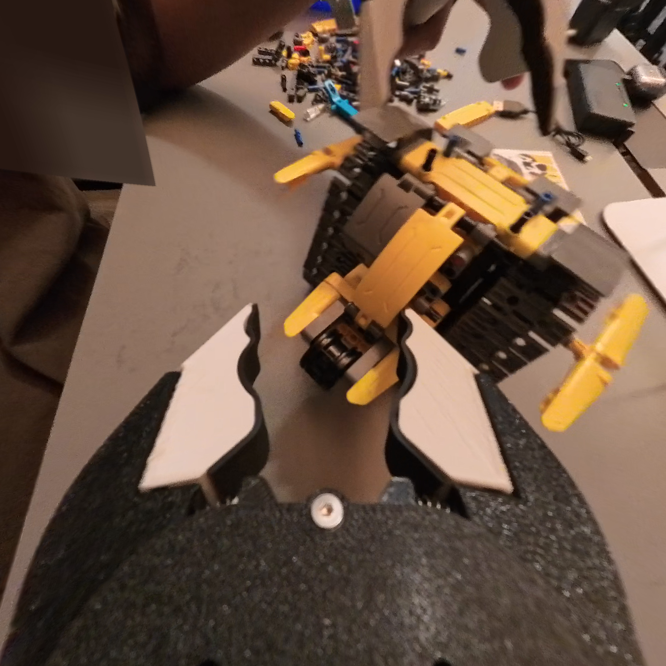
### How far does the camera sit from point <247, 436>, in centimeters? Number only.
7

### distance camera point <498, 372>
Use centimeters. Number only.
14

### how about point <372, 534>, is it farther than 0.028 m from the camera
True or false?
true

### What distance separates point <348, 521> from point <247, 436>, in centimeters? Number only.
3

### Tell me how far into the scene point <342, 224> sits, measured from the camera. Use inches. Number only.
6

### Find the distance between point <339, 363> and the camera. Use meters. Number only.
0.15

